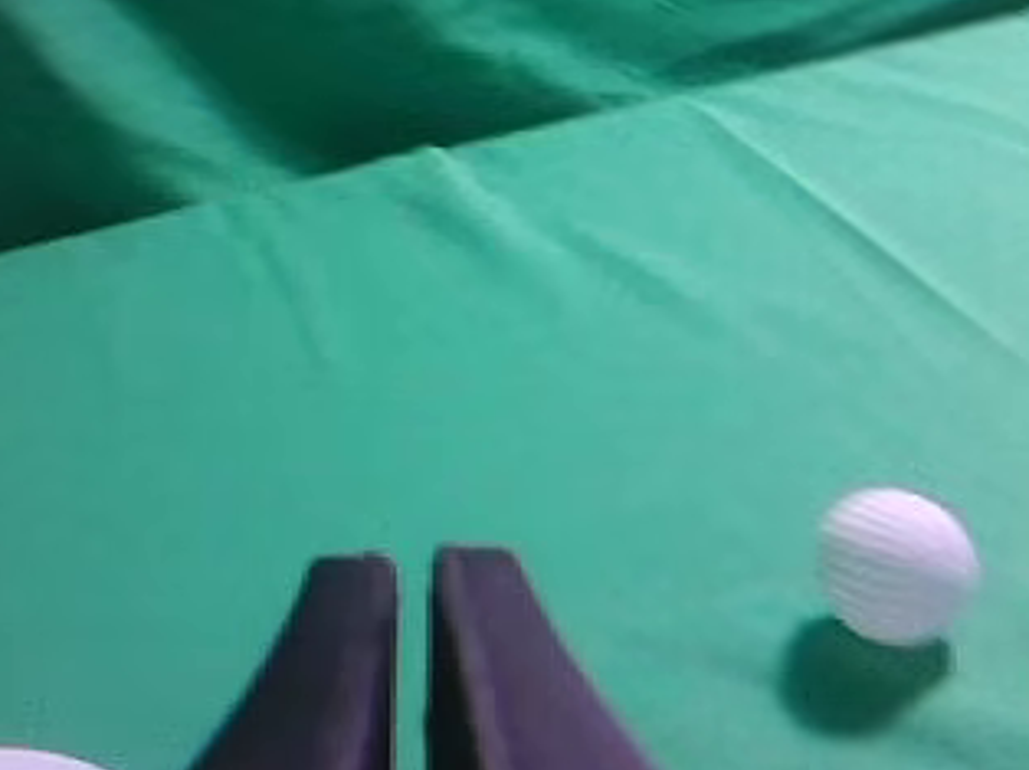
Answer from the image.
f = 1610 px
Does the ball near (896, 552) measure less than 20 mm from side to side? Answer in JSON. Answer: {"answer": false}
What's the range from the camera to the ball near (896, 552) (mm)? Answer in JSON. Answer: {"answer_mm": 414}
